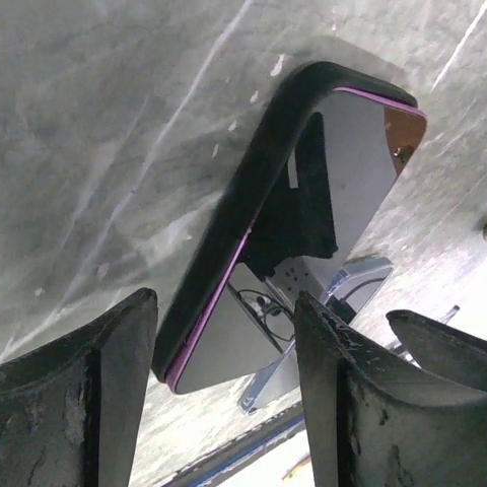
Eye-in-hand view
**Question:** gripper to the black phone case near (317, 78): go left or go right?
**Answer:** right

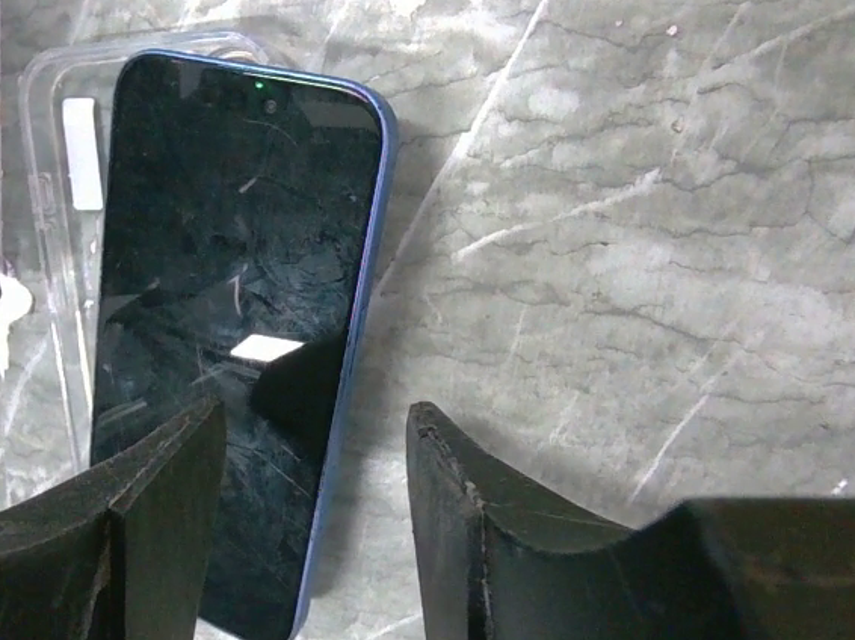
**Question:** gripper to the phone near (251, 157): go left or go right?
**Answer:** left

